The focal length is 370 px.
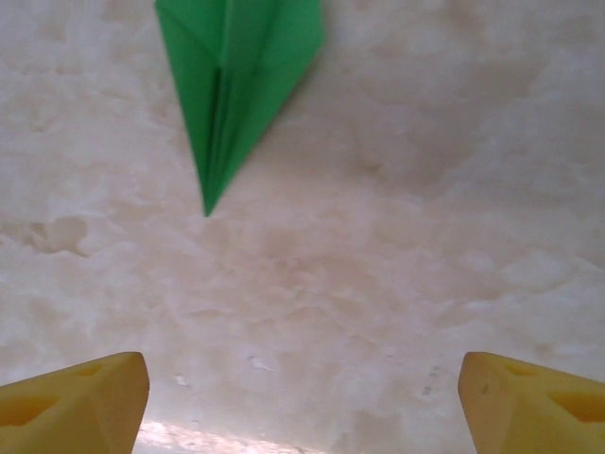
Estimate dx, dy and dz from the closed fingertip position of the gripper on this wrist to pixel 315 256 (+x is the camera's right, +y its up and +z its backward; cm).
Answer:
(0.8, 1.8, -16.0)

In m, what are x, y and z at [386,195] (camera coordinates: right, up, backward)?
(0.058, 0.025, -0.257)

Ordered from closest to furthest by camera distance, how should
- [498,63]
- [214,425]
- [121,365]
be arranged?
[121,365], [214,425], [498,63]

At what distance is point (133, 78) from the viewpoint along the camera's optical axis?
0.858 feet

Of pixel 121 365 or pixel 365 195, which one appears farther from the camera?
pixel 365 195

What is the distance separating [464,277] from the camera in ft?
0.829

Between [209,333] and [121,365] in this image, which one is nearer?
[121,365]

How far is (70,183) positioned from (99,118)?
0.164 feet

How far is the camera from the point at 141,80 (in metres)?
0.262

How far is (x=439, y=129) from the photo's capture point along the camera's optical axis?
26.0 centimetres

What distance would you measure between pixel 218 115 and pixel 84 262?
0.135 meters

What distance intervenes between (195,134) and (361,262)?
0.454ft

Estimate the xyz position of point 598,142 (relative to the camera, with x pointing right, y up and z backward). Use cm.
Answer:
(21.0, 6.3, -26.1)

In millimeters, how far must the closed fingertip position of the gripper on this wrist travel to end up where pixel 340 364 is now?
165

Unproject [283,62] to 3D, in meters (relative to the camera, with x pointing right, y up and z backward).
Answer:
(-0.013, 0.113, -0.249)

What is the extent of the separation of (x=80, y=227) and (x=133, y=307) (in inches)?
2.62

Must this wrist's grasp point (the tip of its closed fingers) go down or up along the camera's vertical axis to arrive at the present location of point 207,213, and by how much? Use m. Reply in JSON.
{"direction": "up", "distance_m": 0.047}

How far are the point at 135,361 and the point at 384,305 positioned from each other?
189 millimetres

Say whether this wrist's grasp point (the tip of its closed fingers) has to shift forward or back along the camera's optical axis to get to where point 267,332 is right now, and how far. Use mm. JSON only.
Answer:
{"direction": "forward", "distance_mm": 156}

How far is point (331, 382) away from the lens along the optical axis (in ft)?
0.809

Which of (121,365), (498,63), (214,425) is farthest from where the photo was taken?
(498,63)

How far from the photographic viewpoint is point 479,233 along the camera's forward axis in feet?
0.837

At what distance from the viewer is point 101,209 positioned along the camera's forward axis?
0.254m

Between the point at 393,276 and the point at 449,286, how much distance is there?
0.039 metres

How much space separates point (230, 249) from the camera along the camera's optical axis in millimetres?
253

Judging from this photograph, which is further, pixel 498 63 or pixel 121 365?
pixel 498 63

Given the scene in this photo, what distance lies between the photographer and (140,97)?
0.261 metres
